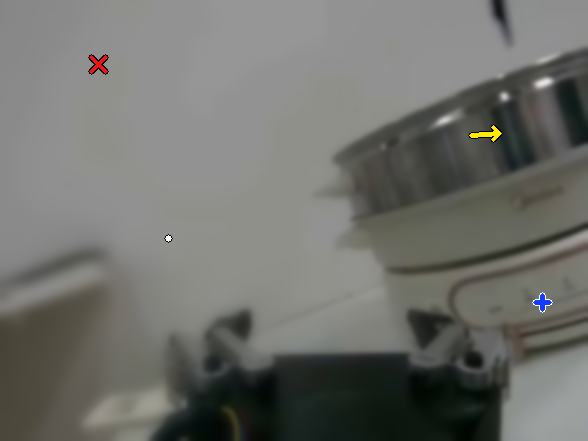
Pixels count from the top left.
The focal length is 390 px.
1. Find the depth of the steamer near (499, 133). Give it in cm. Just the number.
29.4
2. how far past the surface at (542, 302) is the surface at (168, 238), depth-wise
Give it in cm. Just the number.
46.1
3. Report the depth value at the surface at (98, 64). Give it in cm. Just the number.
75.1
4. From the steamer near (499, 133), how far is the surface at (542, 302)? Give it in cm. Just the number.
13.4
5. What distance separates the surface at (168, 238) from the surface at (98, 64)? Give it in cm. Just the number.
35.3
